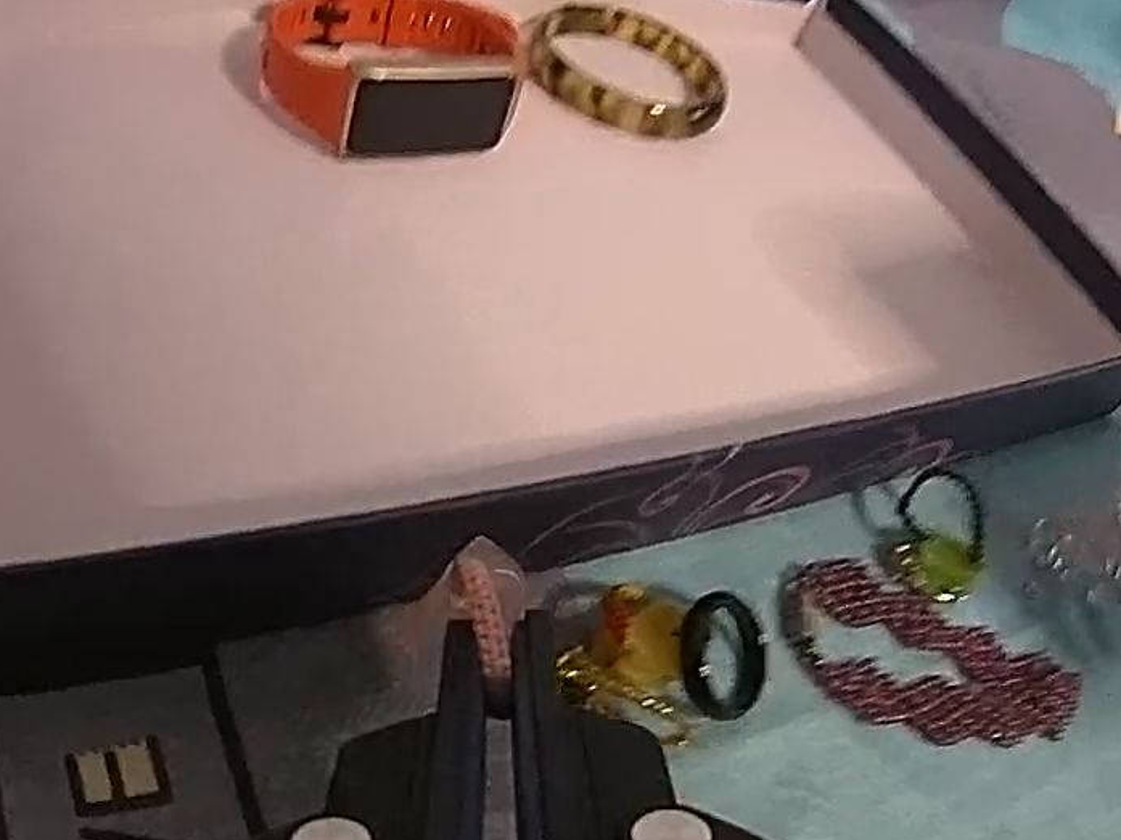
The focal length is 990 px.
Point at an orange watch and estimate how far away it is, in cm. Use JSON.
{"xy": [340, 78], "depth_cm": 21.1}
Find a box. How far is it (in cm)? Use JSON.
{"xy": [216, 382], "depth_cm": 17.5}
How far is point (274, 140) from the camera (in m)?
0.224
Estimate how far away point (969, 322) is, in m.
0.258
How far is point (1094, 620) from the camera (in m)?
0.198
